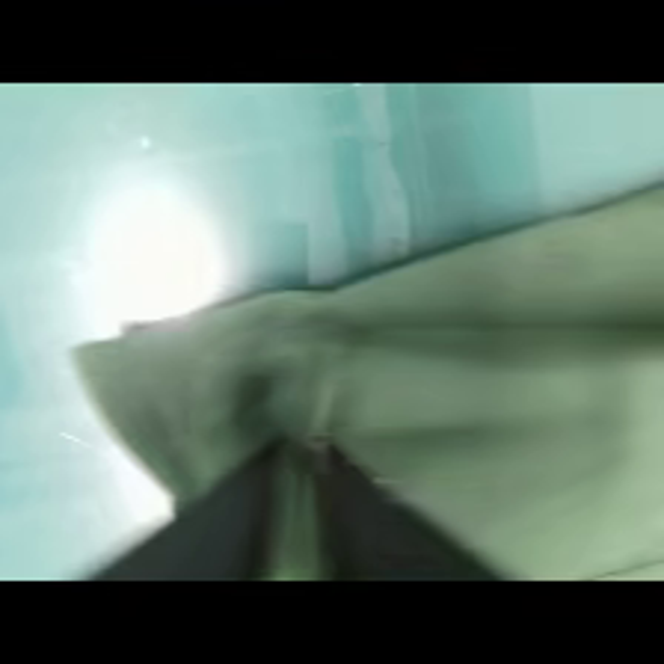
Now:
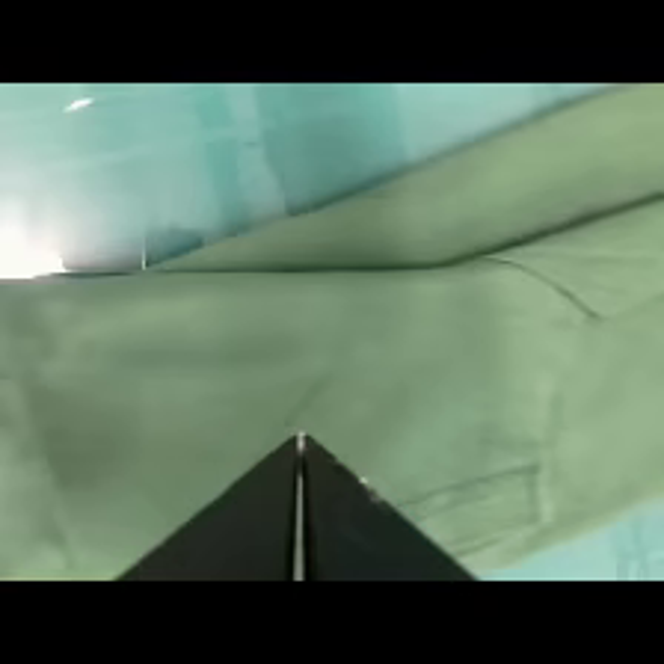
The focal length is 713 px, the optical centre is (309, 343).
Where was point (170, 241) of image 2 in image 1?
[447, 235]
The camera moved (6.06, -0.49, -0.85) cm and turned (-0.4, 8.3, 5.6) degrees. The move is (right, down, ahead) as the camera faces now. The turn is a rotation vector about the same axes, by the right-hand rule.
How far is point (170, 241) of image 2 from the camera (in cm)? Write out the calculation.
Same point in image 1: (447, 235)
Lens distortion: small
Without the rotation = (447, 235) rotated by (0.4, -8.3, -5.6) degrees = (331, 224)
Disparity in x = 331 - 170 = 161 px
Pixels from centre = 331 - 309 = 22 px
Depth = (focal length * move right - pixels from centre * move ahead) / disparity = (713 * 6.06 - 22 * (-0.85)) / 161 = (4320.78 - (-18.7)) / 161 = 4339.48 / 161 = 27.0 cm
